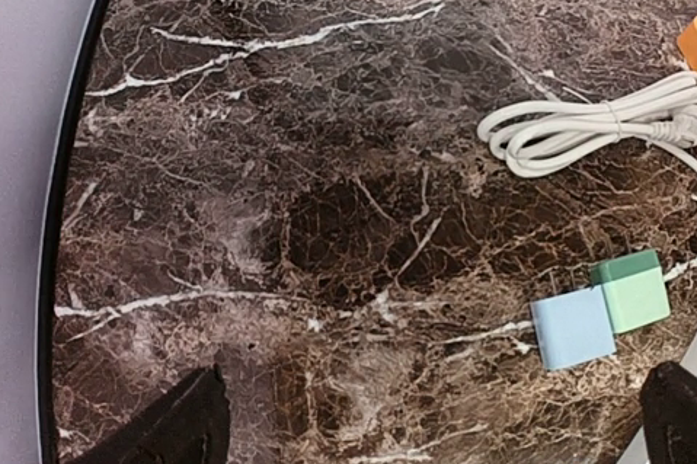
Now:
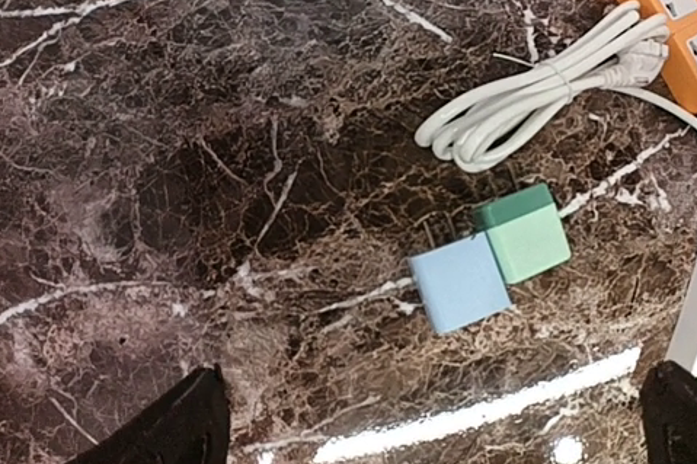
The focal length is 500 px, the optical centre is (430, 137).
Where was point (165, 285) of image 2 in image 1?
[304, 302]
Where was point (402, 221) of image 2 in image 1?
[528, 271]
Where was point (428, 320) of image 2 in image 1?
[541, 359]
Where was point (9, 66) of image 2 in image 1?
[172, 83]
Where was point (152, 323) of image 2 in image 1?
[284, 334]
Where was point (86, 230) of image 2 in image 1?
[233, 242]
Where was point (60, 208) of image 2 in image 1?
[209, 218]
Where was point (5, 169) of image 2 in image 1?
[156, 174]
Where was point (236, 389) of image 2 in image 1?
[355, 403]
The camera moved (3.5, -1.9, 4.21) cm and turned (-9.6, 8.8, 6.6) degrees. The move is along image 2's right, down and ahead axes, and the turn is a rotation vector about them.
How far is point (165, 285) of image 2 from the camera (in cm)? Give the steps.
In image 1: (304, 302)
Lens distortion: too large to triangulate
Depth by eye: about 23.6 cm
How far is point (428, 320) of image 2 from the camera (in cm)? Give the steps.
In image 1: (541, 359)
Lens distortion: too large to triangulate
Depth by eye: about 24.7 cm
